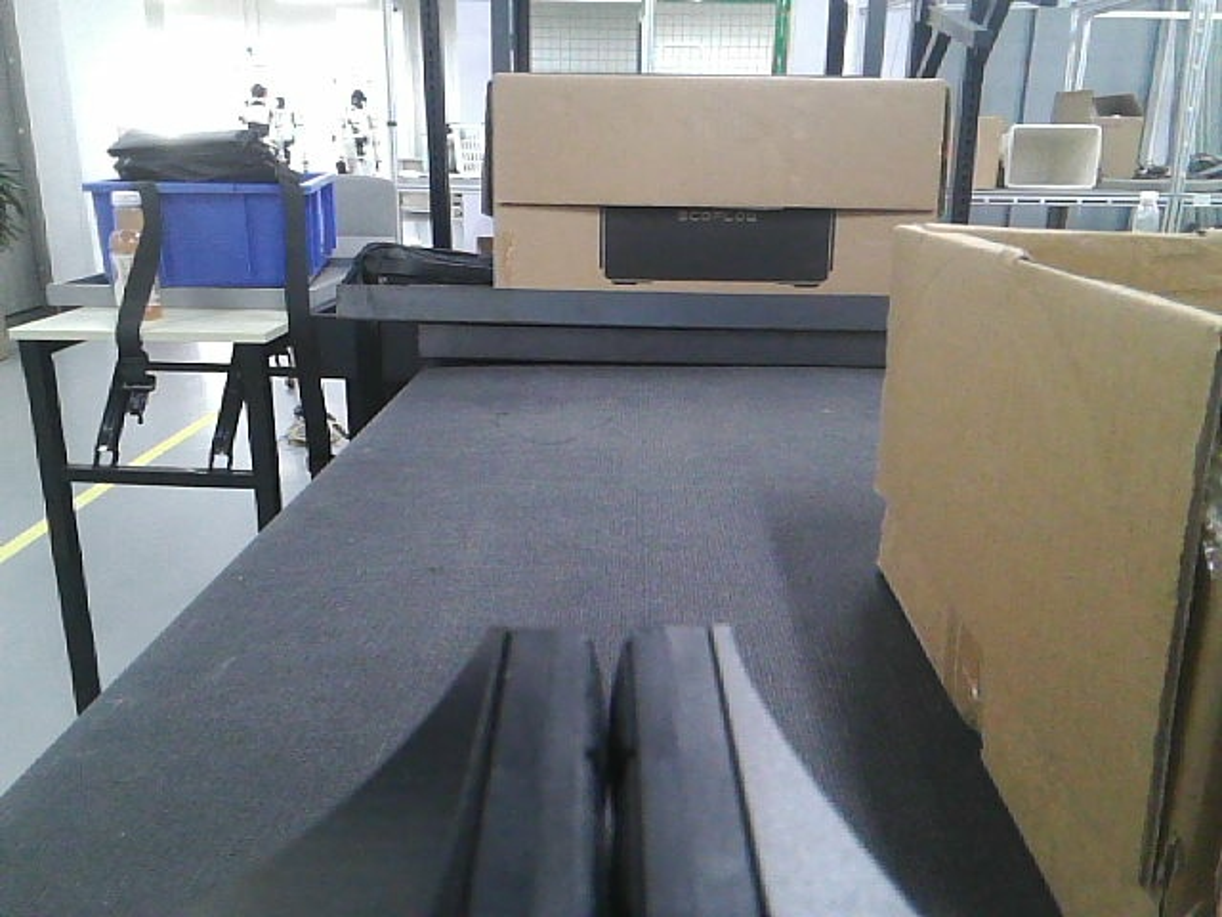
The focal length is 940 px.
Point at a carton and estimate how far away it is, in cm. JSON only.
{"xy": [634, 182], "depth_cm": 97.4}
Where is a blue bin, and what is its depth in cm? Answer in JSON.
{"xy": [222, 230], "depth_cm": 149.6}
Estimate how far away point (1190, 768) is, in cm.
22.5
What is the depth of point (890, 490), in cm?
50.1
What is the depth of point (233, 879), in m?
0.32
